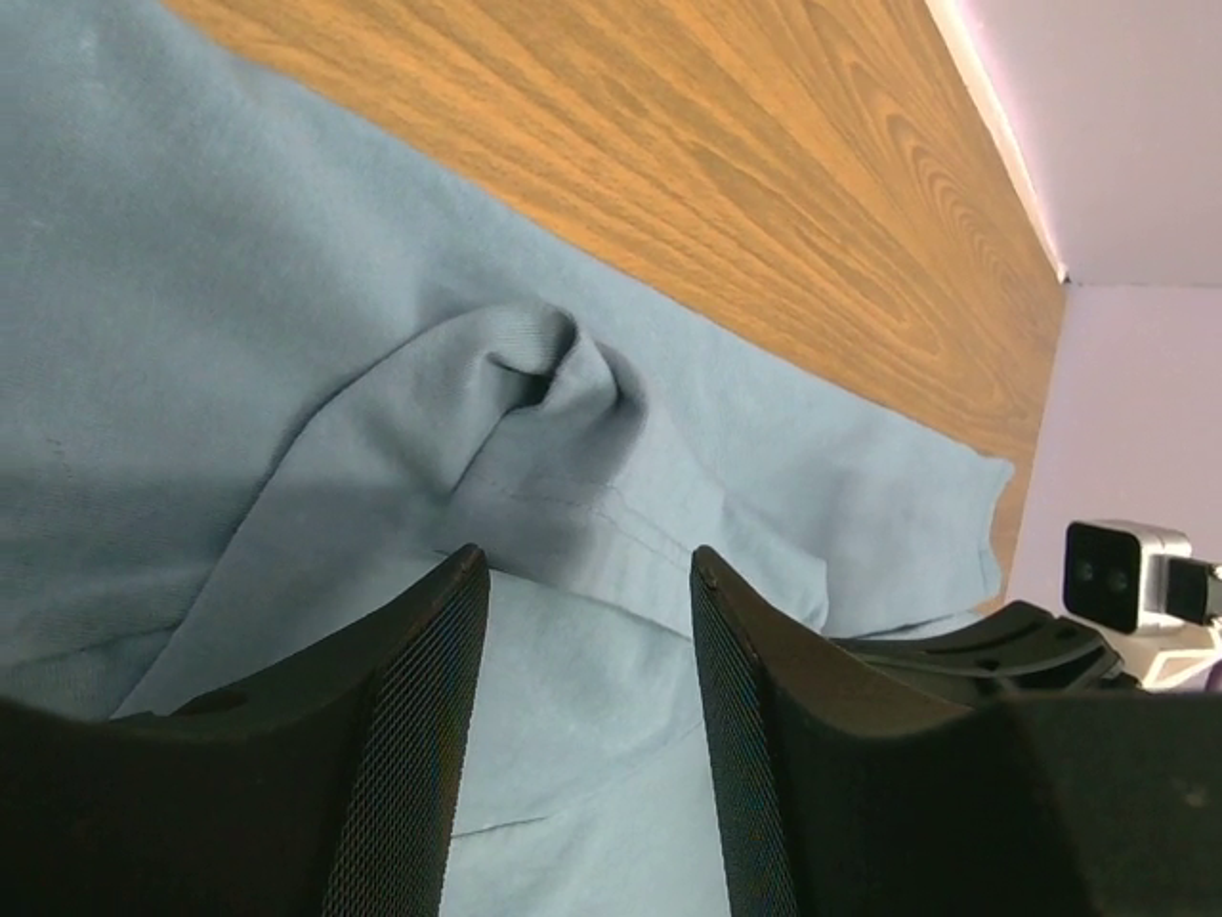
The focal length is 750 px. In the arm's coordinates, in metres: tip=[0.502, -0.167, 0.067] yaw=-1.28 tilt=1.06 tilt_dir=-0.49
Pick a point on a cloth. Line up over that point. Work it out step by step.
Cloth: pixel (302, 367)
Where the gripper would land: (474, 532)
Offset right in the image: about -0.034 m
Offset up in the image: about 0.039 m
Image right, in the arm's axes = (cos(yaw), sin(yaw)) = (cos(-1.28), sin(-1.28)) = (0.287, -0.958)
Image up, in the arm's axes = (-sin(yaw), cos(yaw)) = (0.958, 0.287)
Move = offset right * image right + offset up * image up = -0.034 * (0.287, -0.958) + 0.039 * (0.958, 0.287) = (0.028, 0.044) m
Target = tip + move = (0.502, -0.167) + (0.028, 0.044) = (0.530, -0.123) m
Distance to move = sqrt(0.028^2 + 0.044^2) = 0.052 m
Already lined up (within 0.02 m)? 0.052 >= 0.02, so no
